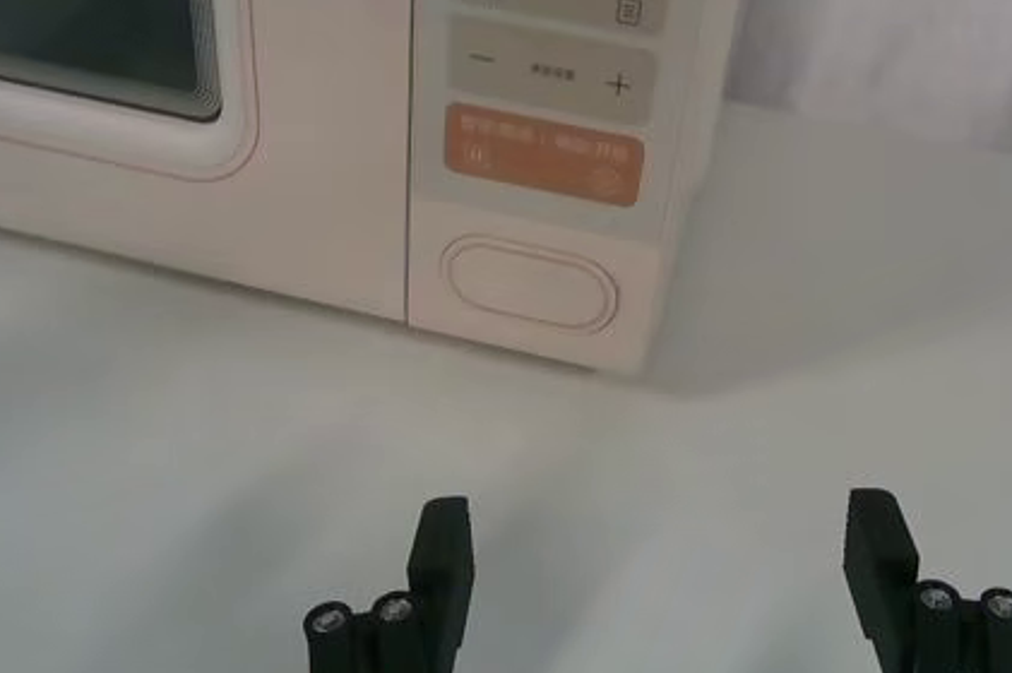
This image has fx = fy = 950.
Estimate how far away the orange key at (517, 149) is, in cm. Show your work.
Real size: about 5.8 cm
Endpoints: (445, 135), (641, 174)
Size in pixels = sqrt((641 - 445)^2 + (174 - 135)^2) = 200 px
Depth = focal length * real size / size in pixels = 950 * 5.8 / 200 = 27.6 cm
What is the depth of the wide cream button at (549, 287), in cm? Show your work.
Real size: about 5.6 cm
Endpoints: (443, 261), (616, 304)
Size in pixels = sqrt((616 - 443)^2 + (304 - 261)^2) = 178 px
Depth = focal length * real size / size in pixels = 950 * 5.6 / 178 = 29.9 cm
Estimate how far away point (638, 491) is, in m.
0.29
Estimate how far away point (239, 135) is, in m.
0.29
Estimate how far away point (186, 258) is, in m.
0.32
